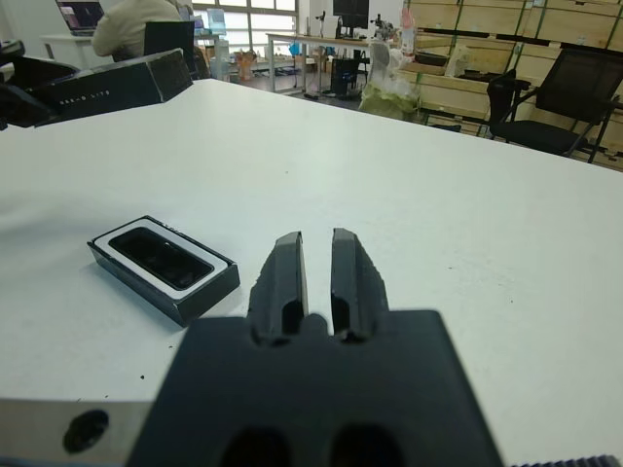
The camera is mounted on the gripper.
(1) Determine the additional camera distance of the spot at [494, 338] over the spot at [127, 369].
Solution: 0.030 m
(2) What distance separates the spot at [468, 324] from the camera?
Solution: 0.197 m
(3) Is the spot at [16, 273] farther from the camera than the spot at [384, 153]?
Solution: no
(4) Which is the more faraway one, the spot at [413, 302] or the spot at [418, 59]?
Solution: the spot at [418, 59]
